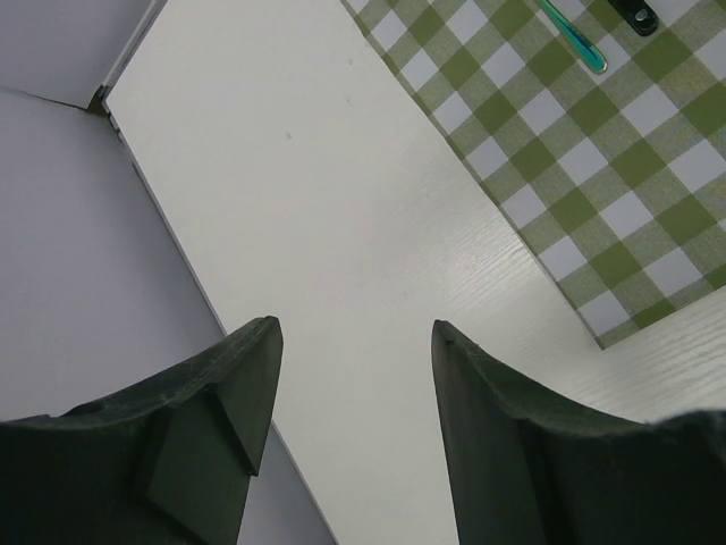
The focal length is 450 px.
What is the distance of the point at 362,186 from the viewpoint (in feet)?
1.32

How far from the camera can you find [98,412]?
2.71 inches

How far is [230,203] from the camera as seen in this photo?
48.0 centimetres

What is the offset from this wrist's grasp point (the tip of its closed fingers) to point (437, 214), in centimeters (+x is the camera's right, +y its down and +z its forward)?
(6.2, -6.8, 22.0)

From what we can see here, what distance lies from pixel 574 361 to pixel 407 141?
220 mm

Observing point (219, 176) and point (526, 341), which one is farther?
point (219, 176)

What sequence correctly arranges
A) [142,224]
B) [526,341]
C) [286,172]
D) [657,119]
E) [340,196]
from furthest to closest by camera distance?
[142,224] → [286,172] → [340,196] → [526,341] → [657,119]

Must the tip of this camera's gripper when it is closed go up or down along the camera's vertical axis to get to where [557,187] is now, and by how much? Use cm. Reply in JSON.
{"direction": "up", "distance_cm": 8.1}

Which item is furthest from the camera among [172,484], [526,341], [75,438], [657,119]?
[526,341]

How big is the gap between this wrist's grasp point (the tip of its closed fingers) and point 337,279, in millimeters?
272

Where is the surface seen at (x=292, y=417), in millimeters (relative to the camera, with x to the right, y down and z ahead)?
(-78, 145, 457)

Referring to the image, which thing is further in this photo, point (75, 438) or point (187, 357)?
point (187, 357)

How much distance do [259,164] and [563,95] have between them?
0.29 metres

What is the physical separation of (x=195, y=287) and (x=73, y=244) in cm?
14.2

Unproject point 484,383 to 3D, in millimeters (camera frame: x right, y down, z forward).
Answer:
(23, 21, 88)

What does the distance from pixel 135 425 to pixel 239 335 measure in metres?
0.06

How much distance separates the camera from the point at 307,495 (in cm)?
45.7

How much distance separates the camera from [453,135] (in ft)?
1.18

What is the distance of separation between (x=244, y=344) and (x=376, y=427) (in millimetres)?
324

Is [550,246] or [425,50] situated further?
[425,50]

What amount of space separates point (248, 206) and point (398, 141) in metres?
0.18

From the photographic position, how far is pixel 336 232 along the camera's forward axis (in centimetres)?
41.8

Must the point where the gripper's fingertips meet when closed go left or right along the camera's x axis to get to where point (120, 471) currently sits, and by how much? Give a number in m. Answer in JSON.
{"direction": "left", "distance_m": 0.027}

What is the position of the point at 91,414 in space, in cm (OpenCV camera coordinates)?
(-4.2, 2.1, 6.6)

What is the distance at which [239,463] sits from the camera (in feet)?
0.34

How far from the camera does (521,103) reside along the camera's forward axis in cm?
33.2

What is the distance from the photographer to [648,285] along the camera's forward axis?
30.0 cm
